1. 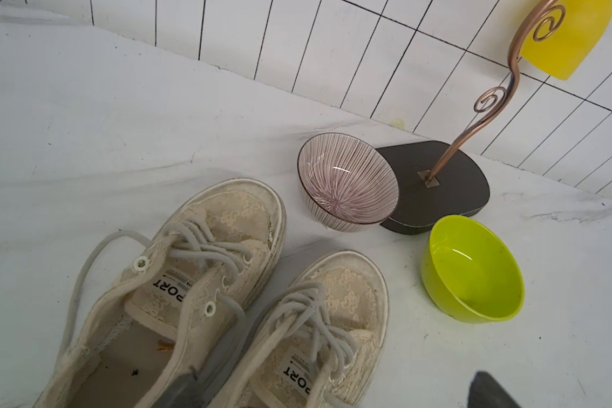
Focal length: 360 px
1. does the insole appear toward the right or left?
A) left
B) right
A
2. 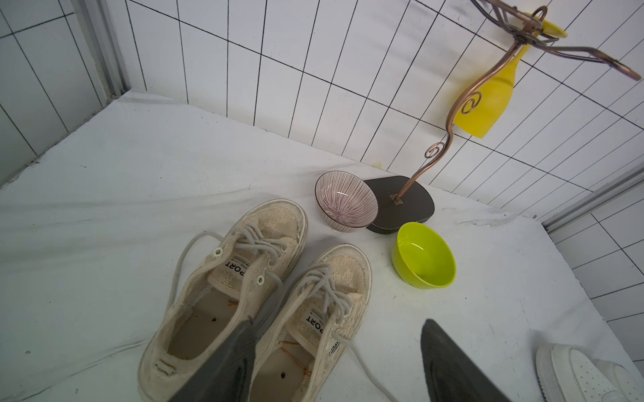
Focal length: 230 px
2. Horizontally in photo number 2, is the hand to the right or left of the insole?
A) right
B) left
A
